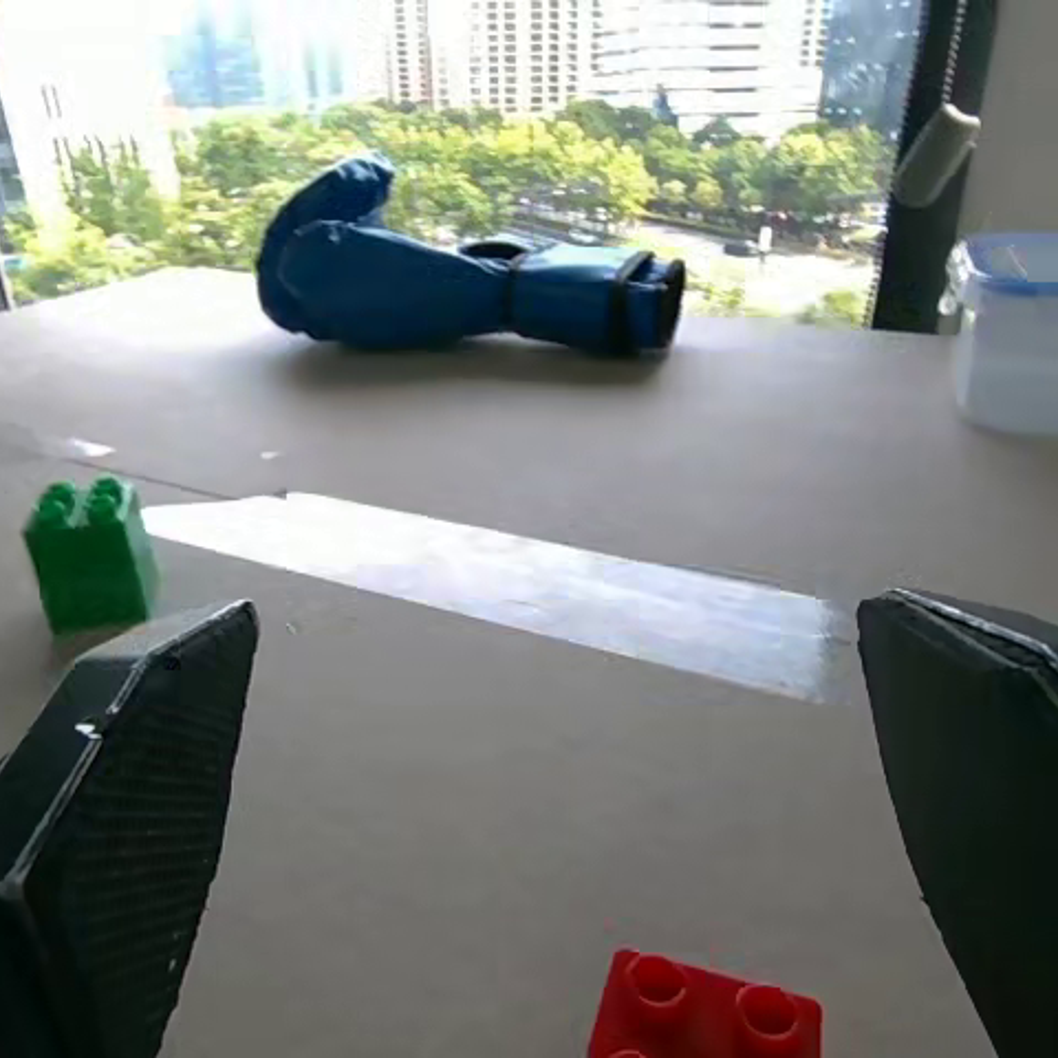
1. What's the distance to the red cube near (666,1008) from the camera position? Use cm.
13.0 cm or so.
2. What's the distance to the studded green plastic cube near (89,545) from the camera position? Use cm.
27.8 cm or so.
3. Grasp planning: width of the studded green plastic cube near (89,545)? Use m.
About 0.035 m across.
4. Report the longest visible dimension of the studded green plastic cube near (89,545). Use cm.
Roughly 4.9 cm.
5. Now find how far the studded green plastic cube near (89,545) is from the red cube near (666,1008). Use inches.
Around 8.8 in, point to point.
